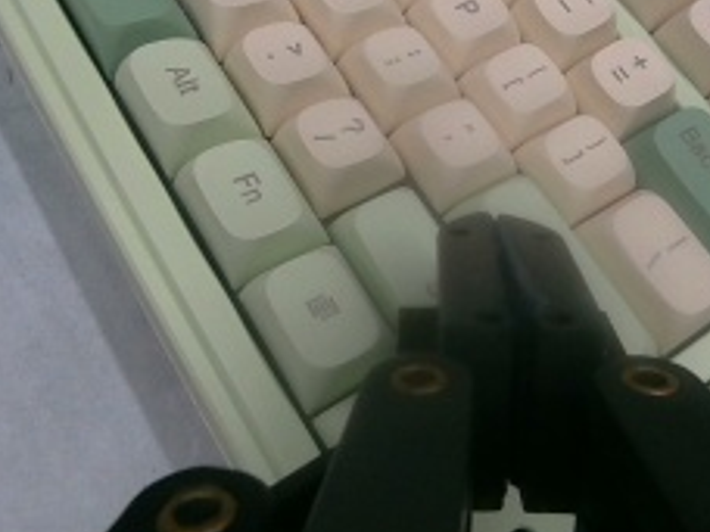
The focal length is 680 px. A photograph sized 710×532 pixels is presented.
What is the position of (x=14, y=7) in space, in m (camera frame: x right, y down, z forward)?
(-0.062, -0.048, 0.132)

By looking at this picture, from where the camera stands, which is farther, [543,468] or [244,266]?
[244,266]

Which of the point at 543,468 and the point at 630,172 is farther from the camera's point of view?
the point at 630,172

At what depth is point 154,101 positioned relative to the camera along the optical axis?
0.116 metres

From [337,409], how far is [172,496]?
1.65 inches

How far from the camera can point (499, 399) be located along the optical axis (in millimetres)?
77

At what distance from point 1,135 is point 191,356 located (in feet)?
0.225

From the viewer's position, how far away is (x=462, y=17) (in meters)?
0.130

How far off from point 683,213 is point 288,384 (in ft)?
0.250

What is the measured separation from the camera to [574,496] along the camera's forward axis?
0.254ft

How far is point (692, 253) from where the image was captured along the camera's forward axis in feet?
0.368

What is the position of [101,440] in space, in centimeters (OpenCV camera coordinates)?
(-4.2, 3.0, 12.1)

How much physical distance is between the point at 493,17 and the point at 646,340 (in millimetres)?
69

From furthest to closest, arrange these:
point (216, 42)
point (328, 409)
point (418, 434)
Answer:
point (216, 42), point (328, 409), point (418, 434)

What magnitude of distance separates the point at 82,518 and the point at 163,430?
1.8 centimetres

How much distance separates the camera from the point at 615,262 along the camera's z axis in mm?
114

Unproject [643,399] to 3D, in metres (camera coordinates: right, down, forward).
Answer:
(0.029, 0.014, 0.065)

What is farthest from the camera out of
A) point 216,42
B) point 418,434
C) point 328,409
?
point 216,42

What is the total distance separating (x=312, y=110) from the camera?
0.118 m

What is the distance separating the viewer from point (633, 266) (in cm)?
11.2

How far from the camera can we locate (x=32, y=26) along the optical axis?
130 millimetres
